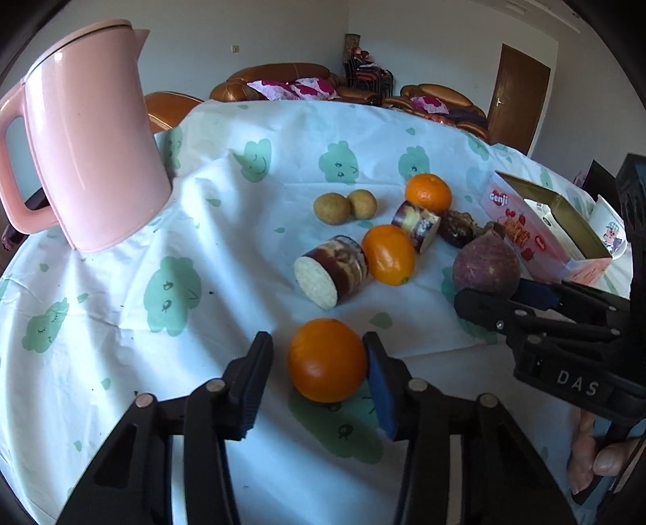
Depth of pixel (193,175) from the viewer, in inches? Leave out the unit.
8.0

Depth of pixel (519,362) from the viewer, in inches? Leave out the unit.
2.9

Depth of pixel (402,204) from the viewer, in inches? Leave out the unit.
6.7

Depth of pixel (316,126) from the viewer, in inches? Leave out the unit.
9.9

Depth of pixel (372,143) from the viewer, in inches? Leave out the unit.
10.0

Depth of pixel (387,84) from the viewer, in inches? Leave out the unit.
116.8

